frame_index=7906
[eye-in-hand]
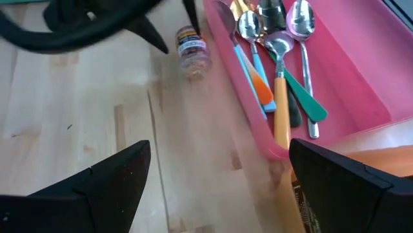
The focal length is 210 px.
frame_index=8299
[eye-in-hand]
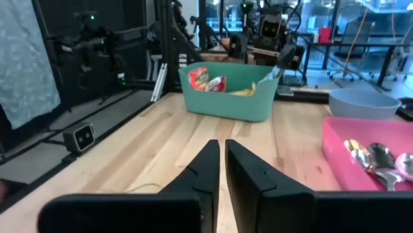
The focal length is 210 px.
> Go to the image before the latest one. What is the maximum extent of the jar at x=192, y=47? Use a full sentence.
The true length of the jar at x=192, y=47, not its pixel size, is 6.4 cm.
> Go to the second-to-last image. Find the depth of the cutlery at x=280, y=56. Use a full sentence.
The cutlery at x=280, y=56 appears at a camera distance of 27.1 cm.
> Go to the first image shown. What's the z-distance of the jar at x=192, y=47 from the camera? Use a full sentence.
Relative to the camera, the jar at x=192, y=47 sits at a depth of 24.6 cm.
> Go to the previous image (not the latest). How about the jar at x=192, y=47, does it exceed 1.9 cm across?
yes
